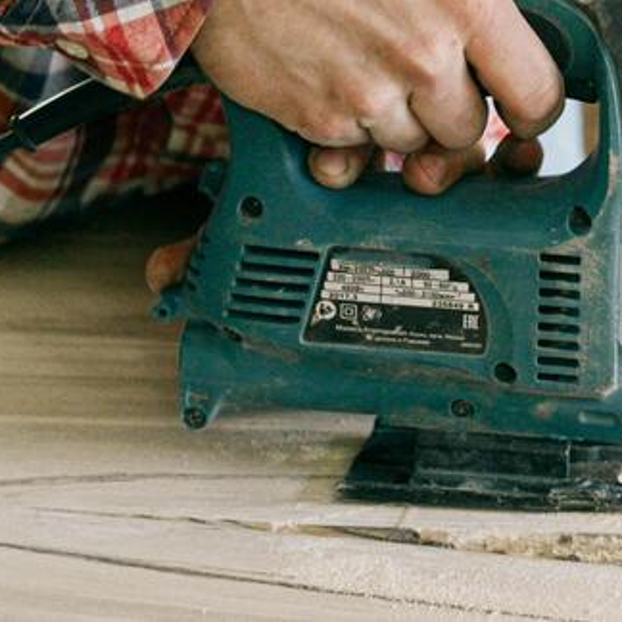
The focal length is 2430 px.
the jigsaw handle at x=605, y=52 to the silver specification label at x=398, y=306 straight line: 13 cm
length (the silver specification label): 6 cm
